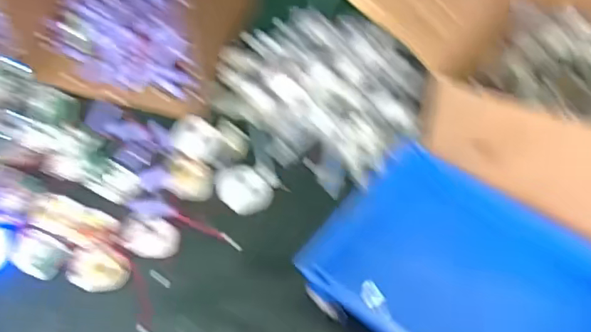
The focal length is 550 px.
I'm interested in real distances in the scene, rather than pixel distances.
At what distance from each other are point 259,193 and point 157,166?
0.15 metres

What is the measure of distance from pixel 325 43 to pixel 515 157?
34.3cm

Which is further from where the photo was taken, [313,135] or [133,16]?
[133,16]

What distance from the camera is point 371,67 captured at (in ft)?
2.63

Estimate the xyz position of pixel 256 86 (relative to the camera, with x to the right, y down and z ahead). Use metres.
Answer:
(-0.057, -0.117, 0.818)

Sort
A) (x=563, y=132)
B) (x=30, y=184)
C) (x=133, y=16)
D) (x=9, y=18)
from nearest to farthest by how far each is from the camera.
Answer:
(x=563, y=132)
(x=30, y=184)
(x=133, y=16)
(x=9, y=18)

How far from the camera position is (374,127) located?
0.74 meters

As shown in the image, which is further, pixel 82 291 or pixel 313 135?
pixel 313 135

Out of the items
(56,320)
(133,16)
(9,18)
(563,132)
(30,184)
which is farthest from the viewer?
(9,18)

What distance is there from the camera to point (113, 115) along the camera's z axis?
2.666 feet

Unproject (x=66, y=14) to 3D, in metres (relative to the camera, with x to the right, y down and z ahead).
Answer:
(-0.370, -0.245, 0.897)

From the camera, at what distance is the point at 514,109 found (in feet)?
1.89

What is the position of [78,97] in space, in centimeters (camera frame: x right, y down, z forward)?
(-33.5, -10.5, 85.6)

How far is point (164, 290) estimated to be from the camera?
27.07 inches

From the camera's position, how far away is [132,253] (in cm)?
70.6

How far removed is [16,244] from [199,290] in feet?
0.82

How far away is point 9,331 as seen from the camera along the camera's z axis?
2.124 feet

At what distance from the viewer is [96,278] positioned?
0.69 metres

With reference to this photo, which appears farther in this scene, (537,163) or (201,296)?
(201,296)

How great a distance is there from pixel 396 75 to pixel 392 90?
0.079ft

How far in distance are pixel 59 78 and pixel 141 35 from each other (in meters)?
0.14

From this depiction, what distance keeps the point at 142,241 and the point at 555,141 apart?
1.644 ft

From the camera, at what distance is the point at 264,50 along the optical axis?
2.864 ft
